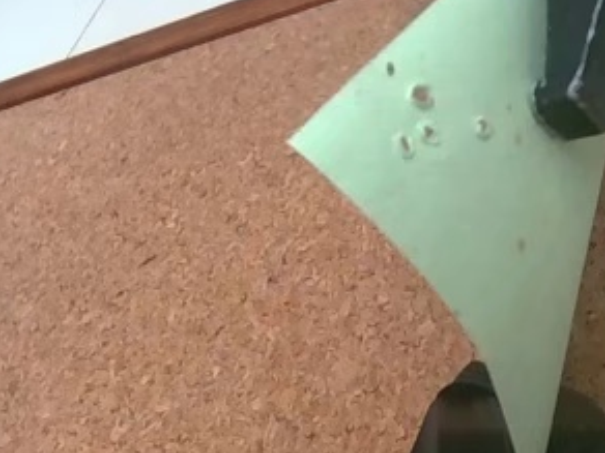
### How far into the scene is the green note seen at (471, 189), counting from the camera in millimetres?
70 mm

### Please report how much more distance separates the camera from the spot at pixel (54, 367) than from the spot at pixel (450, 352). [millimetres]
51 mm

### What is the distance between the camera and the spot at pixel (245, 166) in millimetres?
206 mm

